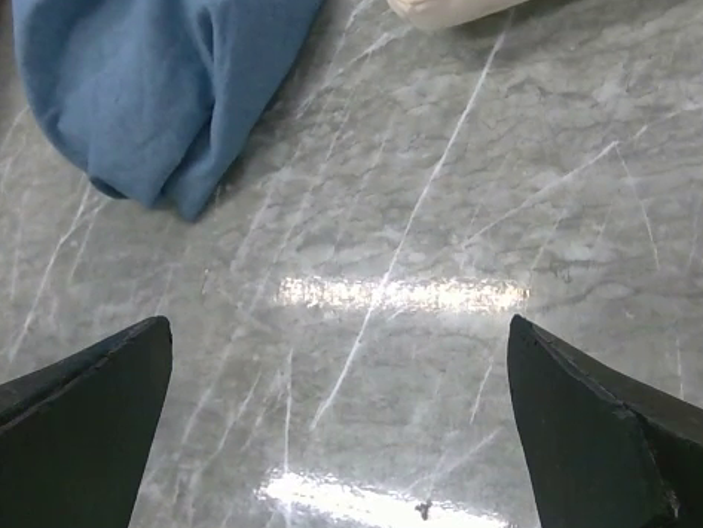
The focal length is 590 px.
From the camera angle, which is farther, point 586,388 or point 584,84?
point 584,84

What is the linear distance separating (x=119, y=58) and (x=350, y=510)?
30.6 cm

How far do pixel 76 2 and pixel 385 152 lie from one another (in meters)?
0.217

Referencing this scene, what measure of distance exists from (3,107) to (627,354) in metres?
0.584

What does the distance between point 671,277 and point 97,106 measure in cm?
35.2

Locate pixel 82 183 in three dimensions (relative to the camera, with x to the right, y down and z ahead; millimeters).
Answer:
(-222, -66, 482)

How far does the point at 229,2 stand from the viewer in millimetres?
335

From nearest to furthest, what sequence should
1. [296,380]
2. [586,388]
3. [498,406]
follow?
[586,388] → [498,406] → [296,380]

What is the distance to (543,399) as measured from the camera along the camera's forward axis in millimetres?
120

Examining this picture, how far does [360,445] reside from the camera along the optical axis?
32.1 centimetres

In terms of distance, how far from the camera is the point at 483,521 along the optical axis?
0.283 meters

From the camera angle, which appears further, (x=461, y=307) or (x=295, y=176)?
(x=295, y=176)

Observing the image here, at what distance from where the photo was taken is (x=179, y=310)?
40.4 centimetres

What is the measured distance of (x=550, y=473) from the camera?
0.116 m

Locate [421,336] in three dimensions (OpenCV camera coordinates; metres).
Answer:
(0.038, 0.040, 0.318)

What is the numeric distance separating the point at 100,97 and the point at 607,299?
1.078ft

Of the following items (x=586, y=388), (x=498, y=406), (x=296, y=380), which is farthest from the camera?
(x=296, y=380)

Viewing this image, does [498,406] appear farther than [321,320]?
No

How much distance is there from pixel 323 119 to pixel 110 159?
14.1 centimetres

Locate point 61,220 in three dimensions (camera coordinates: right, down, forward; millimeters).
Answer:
(-241, -36, 485)

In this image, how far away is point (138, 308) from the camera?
0.422 meters

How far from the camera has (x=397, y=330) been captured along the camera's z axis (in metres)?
0.325

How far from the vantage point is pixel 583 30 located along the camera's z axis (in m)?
0.311
